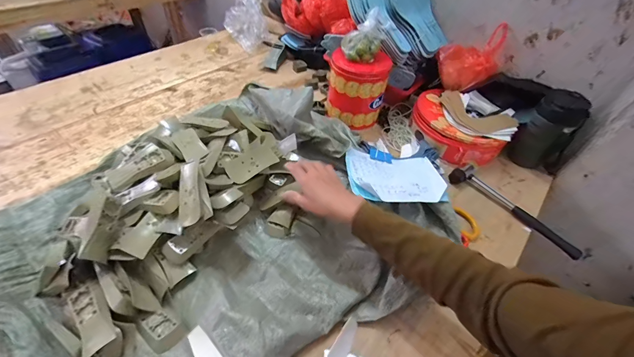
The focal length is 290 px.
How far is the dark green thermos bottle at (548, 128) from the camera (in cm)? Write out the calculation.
Opposite edges: (576, 91), (521, 166)
Actual size ≈ 22.2 cm
Size in the image = √((576 − 521)² + (166 − 91)²) = 93 px
Depth = focal length × actual size / size in the image = 290 × 22.2 / 93 = 69.2 cm
